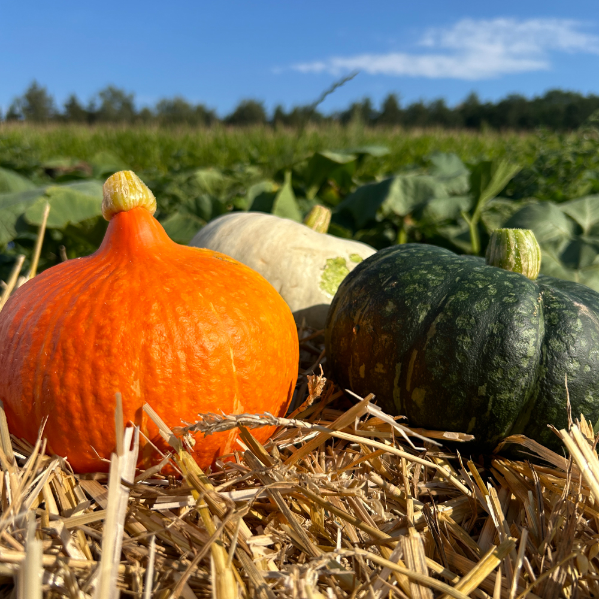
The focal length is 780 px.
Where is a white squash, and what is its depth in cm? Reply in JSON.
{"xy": [287, 257], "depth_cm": 70.9}
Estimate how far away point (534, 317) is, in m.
0.55
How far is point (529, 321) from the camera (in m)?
0.55
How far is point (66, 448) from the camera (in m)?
0.52
